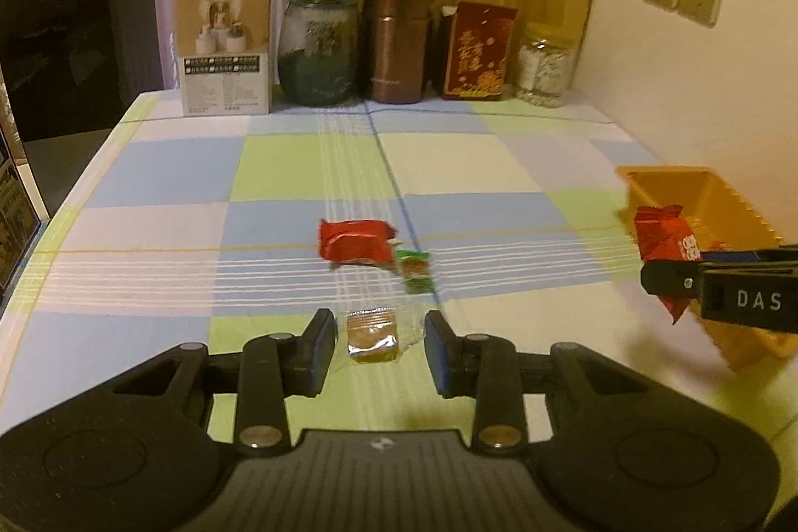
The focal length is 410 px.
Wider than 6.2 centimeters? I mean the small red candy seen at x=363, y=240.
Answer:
nope
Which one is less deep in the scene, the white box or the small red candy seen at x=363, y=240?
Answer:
the small red candy
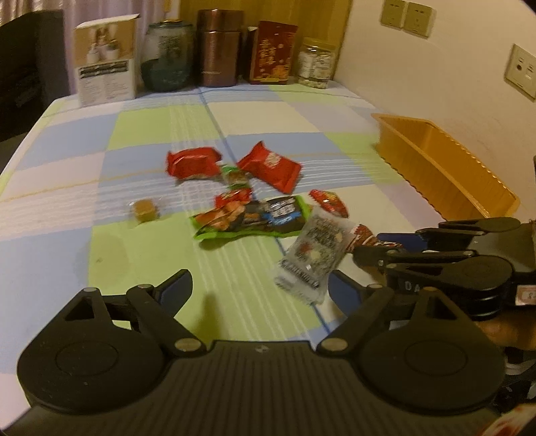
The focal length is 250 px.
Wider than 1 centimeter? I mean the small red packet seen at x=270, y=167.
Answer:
yep
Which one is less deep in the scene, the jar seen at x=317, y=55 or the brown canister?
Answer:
the brown canister
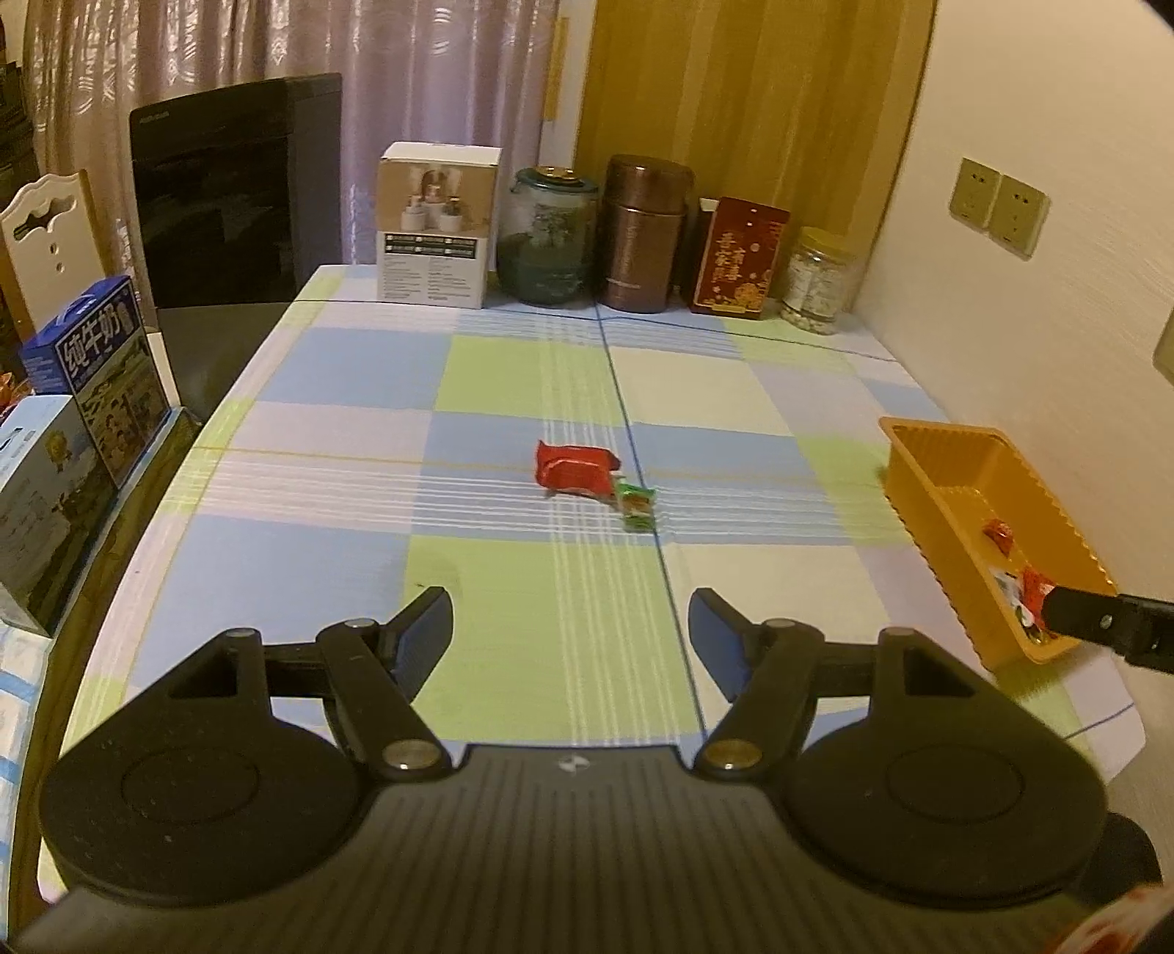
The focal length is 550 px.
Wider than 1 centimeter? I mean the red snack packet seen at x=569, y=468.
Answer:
yep
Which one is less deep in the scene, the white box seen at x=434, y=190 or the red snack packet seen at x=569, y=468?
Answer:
the red snack packet
